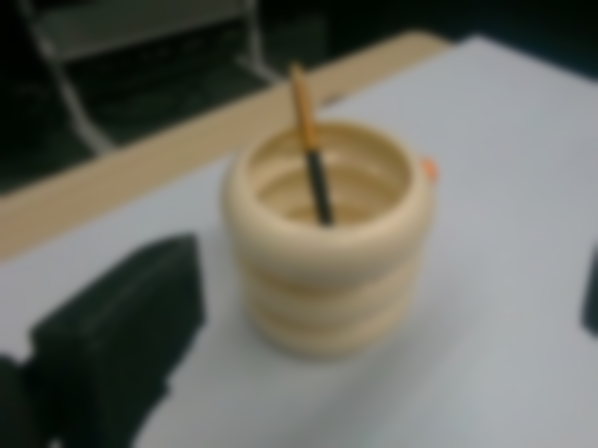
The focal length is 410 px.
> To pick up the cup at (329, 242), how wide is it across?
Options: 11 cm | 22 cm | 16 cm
11 cm
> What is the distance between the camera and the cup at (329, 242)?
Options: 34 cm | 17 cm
17 cm
